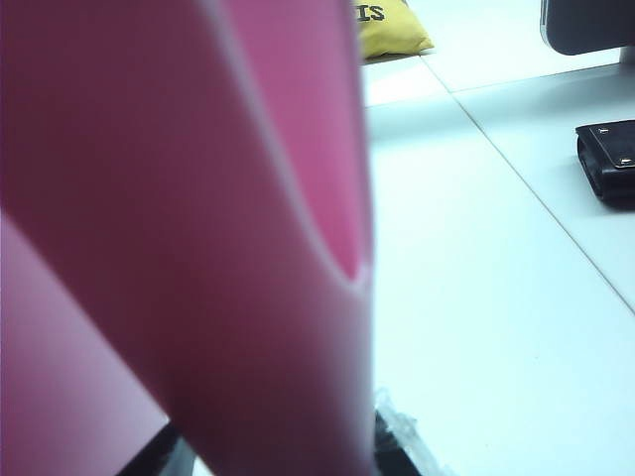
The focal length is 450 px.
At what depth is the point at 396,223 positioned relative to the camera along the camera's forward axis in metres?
0.318

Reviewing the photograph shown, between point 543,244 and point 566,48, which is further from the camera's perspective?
point 566,48

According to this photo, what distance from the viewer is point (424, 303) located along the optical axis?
0.247m

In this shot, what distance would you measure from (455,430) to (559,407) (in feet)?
0.142

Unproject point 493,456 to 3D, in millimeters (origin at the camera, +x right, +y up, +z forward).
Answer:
(65, -84, 173)

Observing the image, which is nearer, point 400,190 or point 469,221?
point 469,221

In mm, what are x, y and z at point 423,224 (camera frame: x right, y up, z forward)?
(69, 8, 311)

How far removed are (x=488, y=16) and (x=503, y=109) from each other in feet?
1.490

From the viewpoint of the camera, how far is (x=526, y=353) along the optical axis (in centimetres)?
20.9

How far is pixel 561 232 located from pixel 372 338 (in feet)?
0.489

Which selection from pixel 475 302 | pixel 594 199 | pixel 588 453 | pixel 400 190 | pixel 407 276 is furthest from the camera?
pixel 400 190

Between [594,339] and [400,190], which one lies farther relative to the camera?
[400,190]

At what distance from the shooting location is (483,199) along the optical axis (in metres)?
0.323

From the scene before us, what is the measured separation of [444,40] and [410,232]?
54.3 cm

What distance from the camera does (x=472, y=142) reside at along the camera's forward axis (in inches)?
15.95

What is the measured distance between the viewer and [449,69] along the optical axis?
594 millimetres

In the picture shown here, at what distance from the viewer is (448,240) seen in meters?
0.291

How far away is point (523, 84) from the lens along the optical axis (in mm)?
503

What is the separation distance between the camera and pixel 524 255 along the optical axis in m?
0.266

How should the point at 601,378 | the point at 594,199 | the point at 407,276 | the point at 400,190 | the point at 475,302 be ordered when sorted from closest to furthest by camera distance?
the point at 601,378 < the point at 475,302 < the point at 407,276 < the point at 594,199 < the point at 400,190

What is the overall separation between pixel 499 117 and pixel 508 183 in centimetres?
13.6

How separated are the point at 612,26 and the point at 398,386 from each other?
18.71 inches

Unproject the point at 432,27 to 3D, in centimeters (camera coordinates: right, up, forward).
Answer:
(19.6, 37.8, 81.8)
